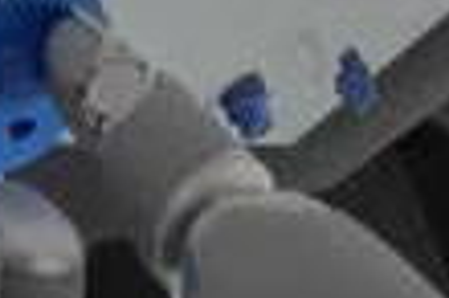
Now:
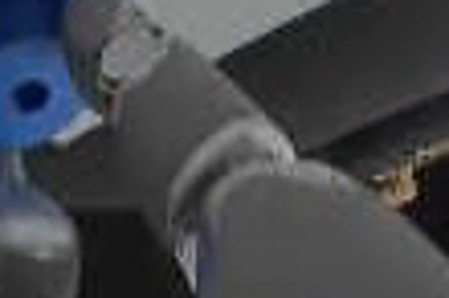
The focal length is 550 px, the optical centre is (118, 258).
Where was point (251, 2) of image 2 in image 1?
[429, 11]
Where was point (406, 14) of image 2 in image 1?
out of view
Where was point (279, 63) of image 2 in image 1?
[436, 43]
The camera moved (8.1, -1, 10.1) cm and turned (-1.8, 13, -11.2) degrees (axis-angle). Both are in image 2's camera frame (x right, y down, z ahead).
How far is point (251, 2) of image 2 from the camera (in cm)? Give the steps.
In image 1: (429, 11)
Lens distortion: too large to triangulate
Depth ≈ 21.4 cm
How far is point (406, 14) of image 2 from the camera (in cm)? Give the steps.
In image 1: out of view, so can't triangulate
Depth ≈ 28.6 cm
